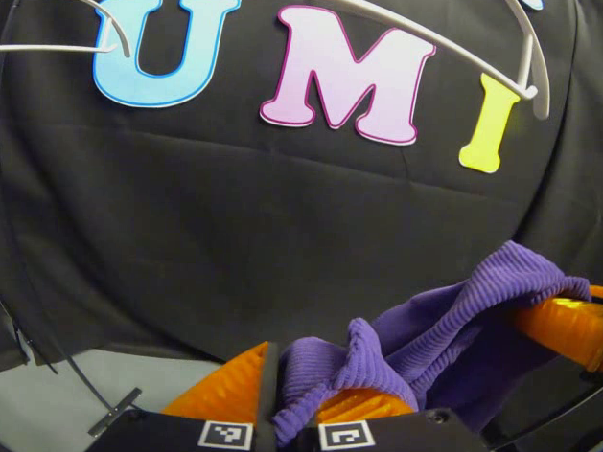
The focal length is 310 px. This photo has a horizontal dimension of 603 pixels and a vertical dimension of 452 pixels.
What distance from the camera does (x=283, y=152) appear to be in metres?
0.588

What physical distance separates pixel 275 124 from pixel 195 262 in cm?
40.1

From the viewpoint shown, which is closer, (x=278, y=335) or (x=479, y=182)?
(x=479, y=182)

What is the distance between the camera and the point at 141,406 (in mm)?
725

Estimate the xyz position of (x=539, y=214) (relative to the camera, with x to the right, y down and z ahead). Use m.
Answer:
(0.697, -0.021, 0.698)

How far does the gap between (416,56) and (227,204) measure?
0.541 metres

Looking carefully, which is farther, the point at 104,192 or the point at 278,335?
the point at 278,335

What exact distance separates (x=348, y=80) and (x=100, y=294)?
88.6 cm

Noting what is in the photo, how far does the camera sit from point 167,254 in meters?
0.667

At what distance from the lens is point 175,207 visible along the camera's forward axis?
0.615 metres

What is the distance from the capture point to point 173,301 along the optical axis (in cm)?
73.8

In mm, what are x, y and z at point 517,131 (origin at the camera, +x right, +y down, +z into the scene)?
(559, -257, 607)

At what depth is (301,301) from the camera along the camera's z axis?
76.6cm

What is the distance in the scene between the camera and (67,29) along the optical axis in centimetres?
38.7

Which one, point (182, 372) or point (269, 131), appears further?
point (182, 372)

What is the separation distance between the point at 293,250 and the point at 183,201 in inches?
10.76

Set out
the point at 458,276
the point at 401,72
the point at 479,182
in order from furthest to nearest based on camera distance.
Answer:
the point at 458,276 > the point at 479,182 > the point at 401,72

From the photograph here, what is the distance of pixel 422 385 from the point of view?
136mm

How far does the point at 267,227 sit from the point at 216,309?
0.309 meters

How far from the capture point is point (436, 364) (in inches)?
5.40

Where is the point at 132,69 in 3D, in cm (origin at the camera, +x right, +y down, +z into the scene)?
(-34.0, -35.4, 47.3)

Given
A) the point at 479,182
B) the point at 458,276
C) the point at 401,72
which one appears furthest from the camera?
the point at 458,276

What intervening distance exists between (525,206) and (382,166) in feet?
1.670
